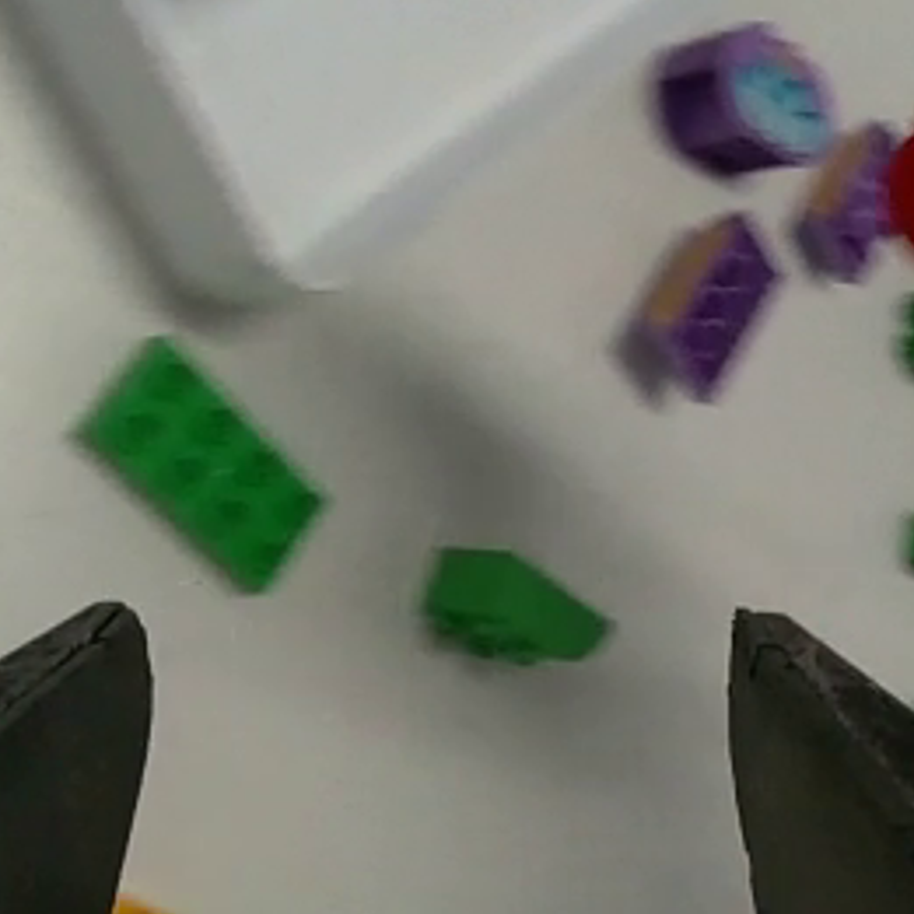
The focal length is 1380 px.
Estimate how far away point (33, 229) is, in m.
0.32
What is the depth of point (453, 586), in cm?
39.1
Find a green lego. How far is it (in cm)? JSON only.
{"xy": [166, 428], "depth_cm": 33.0}
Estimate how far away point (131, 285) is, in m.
0.33
